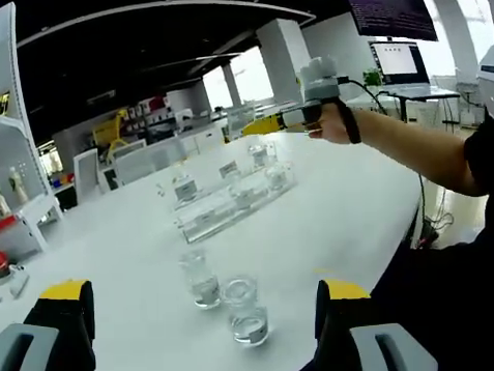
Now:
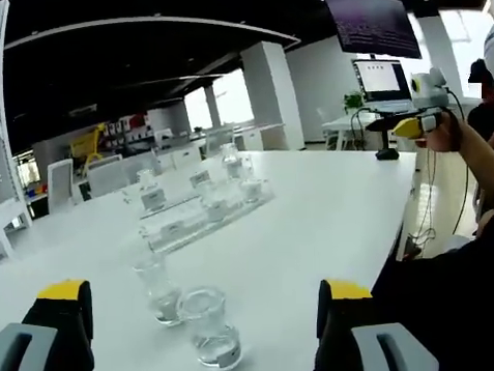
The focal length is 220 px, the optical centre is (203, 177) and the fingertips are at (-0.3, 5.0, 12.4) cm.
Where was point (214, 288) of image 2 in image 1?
[247, 277]
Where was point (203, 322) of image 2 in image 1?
[240, 305]
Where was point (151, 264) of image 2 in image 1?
[194, 257]
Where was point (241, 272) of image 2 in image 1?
[269, 257]
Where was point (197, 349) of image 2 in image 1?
[232, 328]
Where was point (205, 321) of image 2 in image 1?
[242, 305]
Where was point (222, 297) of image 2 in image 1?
[253, 285]
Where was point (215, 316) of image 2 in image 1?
[249, 300]
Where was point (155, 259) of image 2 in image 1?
[197, 252]
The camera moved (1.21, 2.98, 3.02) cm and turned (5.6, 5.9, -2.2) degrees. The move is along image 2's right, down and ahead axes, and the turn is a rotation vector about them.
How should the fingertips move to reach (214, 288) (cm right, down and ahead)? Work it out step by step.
Match in image 1: (247, 277)
Lens distortion: too large to triangulate
Depth ≈ 15.7 cm
Right of the camera ≈ 0.8 cm
Down from the camera ≈ 8.7 cm
Offset = (right, down, depth) − fingertips = (0.8, 8.7, 15.7) − (-0.3, 5.0, 12.4) = (1.1, 3.7, 3.3) cm
Would closing now pinch that exact spot? no
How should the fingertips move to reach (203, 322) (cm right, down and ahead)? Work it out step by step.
Match in image 1: (240, 305)
Lens distortion: noticeable, but triangulation still works here
Corrected for the turn = (240, 305) rotated by (-5.6, -5.9, 2.2) degrees = (213, 335)
Disparity in y = 335 − 322 = 13 px
Pixels from centre = 335 − 177 = 158 px
Depth = (focal length × move down − pixels from centre × move ahead) / disparity = (220 × 2.98 − 158 × 3.02) / 13 = (655.6 − 477.16) / 13 = 178.44 / 13 = 13.7 cm
Right of the camera ≈ 0.0 cm
Down from the camera ≈ 10.7 cm
Offset = (right, down, depth) − fingertips = (0.0, 10.7, 13.7) − (-0.3, 5.0, 12.4) = (0.3, 5.7, 1.3) cm
Would closing now pinch that exact spot? no
